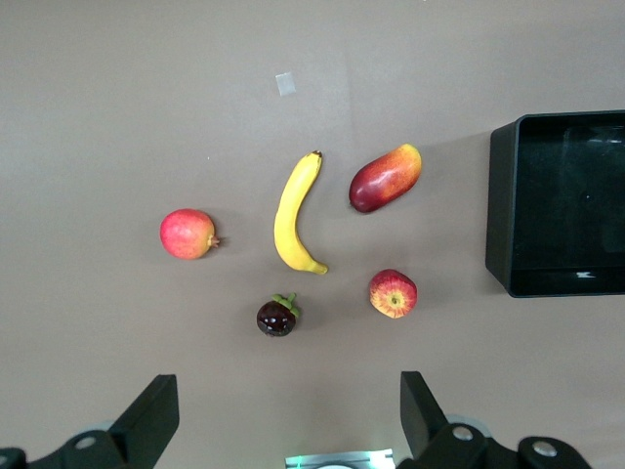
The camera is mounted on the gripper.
My fingers vs the small red apple: how far apart, left to right, in cm? Reply in plain English.
=> The horizontal offset in the image from the tool tip to the small red apple is 12.3 centimetres to the right.
Compute the distance from the fingertips to the yellow banana. Answer in cm. Reply in plain English.
=> Measured at the fingertips, my distance to the yellow banana is 42.1 centimetres.
Forward gap along the tool axis between gripper tips and the small red apple, in cm? Reply in plain English.
=> The small red apple lies ahead of the gripper tips, along the gripper axis, by 38.8 centimetres.
